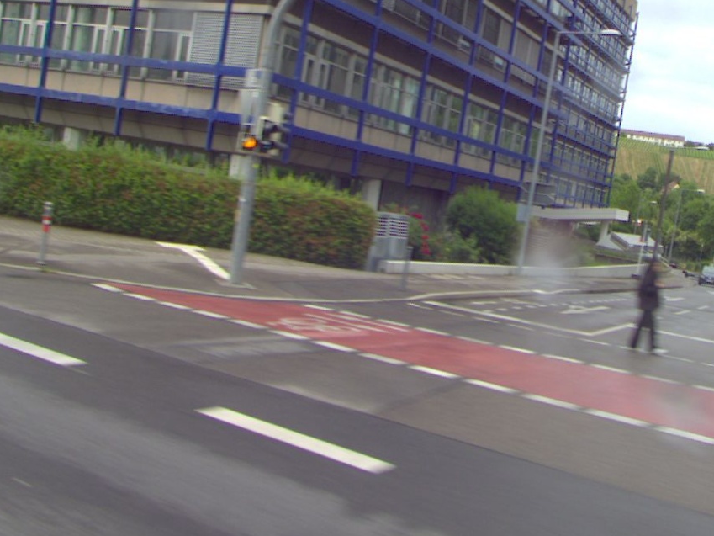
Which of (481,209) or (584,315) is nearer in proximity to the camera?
(584,315)

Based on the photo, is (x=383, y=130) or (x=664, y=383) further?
(x=383, y=130)

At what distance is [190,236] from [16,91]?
11.8 m

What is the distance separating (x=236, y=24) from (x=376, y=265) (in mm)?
7872

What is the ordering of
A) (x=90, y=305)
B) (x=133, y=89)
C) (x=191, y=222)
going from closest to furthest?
1. (x=90, y=305)
2. (x=191, y=222)
3. (x=133, y=89)

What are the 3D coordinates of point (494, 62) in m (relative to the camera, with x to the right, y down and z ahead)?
(5.96, -8.55, 35.28)

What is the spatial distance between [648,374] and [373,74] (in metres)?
20.7

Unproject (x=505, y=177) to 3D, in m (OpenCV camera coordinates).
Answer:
(7.04, -4.13, 38.70)

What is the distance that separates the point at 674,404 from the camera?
8989 millimetres

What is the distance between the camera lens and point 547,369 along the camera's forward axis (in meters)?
10.4

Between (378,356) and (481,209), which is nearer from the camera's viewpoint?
(378,356)

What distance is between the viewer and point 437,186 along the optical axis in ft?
110

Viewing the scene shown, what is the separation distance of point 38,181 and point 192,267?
21.9 ft

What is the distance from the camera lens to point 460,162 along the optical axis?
34.5m

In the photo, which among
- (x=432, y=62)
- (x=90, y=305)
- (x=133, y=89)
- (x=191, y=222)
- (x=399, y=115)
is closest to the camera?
(x=90, y=305)

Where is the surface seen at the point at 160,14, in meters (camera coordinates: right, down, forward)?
(-6.00, -7.47, 25.60)

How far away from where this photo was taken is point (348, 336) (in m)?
10.9

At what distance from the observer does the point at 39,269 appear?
12554mm

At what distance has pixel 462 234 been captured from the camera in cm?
3014

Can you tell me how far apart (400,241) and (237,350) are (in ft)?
44.4

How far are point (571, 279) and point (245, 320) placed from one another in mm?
24165

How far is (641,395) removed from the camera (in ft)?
30.5

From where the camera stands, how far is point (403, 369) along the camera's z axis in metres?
8.94
